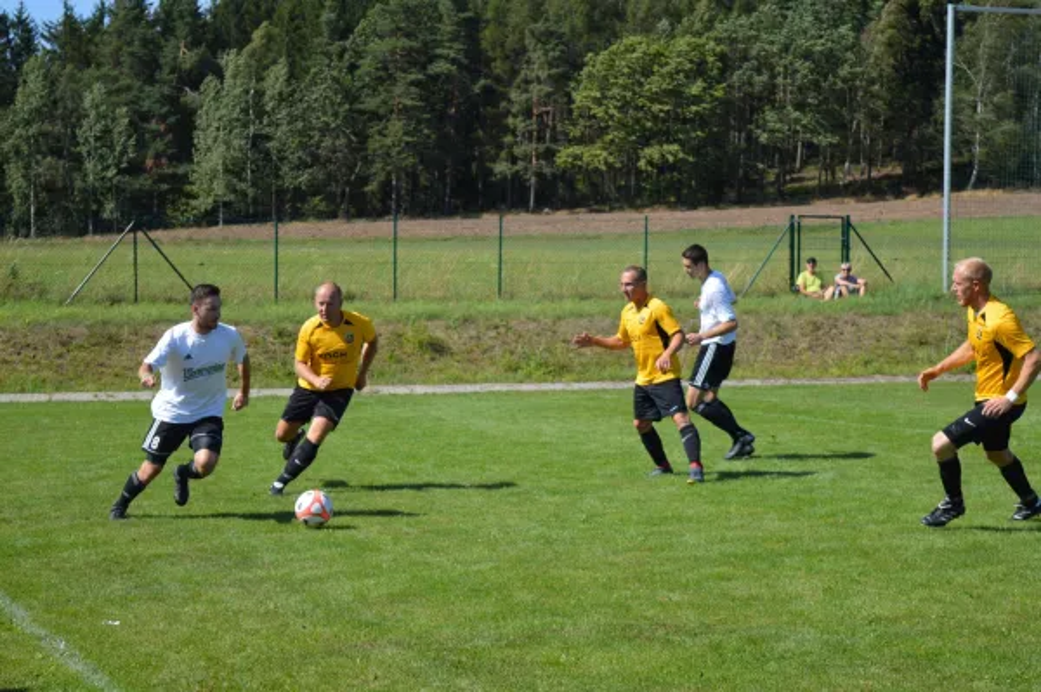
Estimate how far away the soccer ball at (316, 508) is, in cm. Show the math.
Opposite edges: (294, 508), (333, 508)
Actual size ≈ 28.6 cm
Size in pixels = 333 - 294 = 39 px
Focal length ≈ 1370 px
Depth = focal length × actual size / size in pixels = 1370 × 28.6 / 39 = 1004.7 cm
